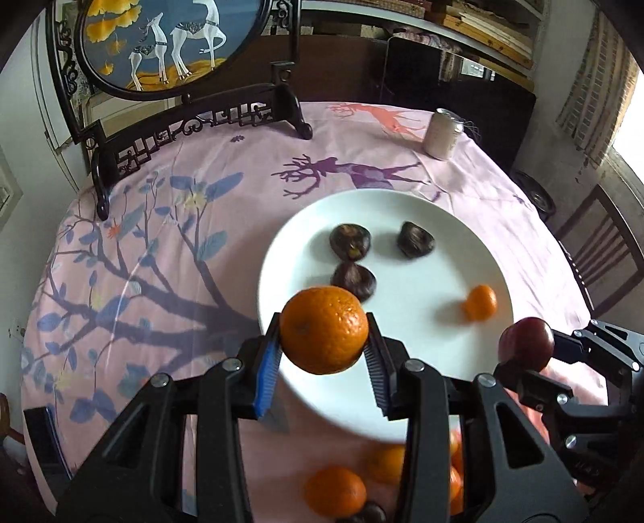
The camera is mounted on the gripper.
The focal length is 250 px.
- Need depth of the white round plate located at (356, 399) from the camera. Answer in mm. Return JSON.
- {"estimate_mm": 167}
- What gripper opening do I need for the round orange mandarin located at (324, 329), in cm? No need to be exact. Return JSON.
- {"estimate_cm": 4}
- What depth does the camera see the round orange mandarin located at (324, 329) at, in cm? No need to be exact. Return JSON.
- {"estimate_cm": 9}
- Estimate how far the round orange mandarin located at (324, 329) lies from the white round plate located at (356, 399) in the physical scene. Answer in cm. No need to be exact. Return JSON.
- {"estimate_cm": 11}
